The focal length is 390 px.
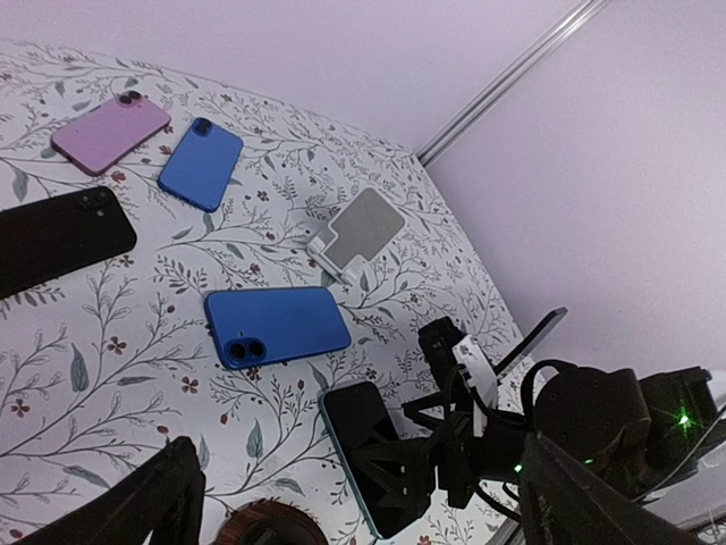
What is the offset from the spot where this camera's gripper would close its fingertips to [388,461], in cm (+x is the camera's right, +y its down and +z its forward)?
(2.3, 10.4, 18.8)

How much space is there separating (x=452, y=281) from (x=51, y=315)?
1.850 ft

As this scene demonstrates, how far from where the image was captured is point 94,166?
29.3 centimetres

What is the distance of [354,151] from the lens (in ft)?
2.203

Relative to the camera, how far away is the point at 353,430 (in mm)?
325

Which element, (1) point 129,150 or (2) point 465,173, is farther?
(2) point 465,173

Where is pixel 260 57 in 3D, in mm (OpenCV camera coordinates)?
(-150, -317, 515)

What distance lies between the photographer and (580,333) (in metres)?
0.673

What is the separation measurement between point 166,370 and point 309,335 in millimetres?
142

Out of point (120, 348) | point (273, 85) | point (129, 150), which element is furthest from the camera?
point (273, 85)

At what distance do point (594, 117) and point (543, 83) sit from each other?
0.462ft

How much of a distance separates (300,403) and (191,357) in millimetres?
101

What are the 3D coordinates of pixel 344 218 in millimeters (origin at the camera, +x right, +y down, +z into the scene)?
(-17, -52, 420)

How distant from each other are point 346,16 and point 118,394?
1.878ft

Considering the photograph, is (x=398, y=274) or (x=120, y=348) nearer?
(x=120, y=348)

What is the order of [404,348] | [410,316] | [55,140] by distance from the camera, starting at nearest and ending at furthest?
[55,140], [404,348], [410,316]

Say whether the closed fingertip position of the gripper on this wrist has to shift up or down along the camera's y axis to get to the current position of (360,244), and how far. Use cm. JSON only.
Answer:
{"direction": "up", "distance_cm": 7.6}

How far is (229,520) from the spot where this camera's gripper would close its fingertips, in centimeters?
19.4

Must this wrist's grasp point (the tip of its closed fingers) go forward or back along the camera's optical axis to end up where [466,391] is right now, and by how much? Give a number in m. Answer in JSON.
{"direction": "forward", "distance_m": 0.175}

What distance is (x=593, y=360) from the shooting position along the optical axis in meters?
0.650

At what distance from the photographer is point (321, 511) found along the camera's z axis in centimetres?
26.6

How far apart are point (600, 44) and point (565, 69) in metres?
0.103

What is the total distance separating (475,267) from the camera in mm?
735

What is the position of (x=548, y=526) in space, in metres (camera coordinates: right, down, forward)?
(0.048, 0.066, 0.075)

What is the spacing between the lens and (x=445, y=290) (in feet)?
1.963

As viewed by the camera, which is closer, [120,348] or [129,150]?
[120,348]

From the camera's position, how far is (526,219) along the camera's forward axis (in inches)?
29.75
